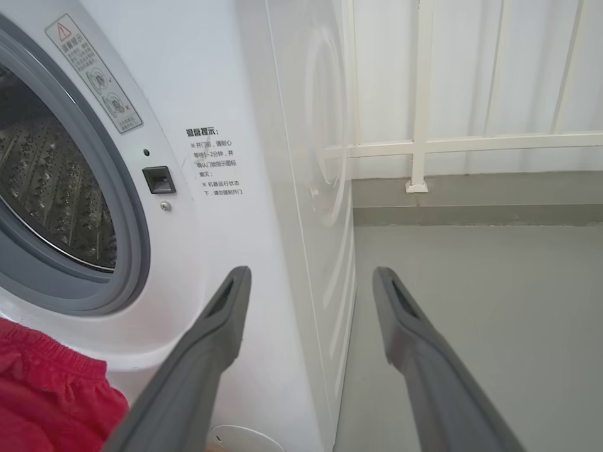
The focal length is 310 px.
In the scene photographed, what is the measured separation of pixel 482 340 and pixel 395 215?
486mm

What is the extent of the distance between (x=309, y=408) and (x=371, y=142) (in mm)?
907

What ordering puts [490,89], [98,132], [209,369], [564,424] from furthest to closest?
[490,89] → [564,424] → [98,132] → [209,369]

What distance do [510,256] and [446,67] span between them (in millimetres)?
582

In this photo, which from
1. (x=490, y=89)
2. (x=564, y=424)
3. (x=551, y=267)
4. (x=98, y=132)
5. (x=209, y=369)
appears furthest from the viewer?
(x=490, y=89)

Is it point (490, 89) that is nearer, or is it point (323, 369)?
point (323, 369)

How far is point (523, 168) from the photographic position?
41.84 inches

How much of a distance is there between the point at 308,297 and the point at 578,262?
2.753ft

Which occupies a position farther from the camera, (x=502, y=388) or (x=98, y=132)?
(x=502, y=388)

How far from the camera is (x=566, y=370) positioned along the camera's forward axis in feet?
1.72

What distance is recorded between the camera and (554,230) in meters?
0.90

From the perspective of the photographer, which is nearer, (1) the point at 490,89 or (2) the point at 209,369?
(2) the point at 209,369

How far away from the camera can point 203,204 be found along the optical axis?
21.8cm

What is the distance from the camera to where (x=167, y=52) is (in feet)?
0.56

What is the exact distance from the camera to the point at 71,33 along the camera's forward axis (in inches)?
7.66

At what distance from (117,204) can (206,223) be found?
9.5 cm

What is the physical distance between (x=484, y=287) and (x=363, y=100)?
2.188 feet

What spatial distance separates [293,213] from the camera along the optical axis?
0.804 feet

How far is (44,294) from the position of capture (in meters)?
0.37

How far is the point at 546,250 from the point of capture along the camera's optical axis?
2.685 feet

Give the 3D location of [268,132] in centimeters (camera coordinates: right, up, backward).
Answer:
(-2.2, 6.0, -19.7)

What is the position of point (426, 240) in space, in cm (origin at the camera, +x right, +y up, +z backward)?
(38.3, -4.4, -95.1)

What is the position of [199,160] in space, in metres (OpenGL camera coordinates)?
(-0.068, 0.043, -0.201)
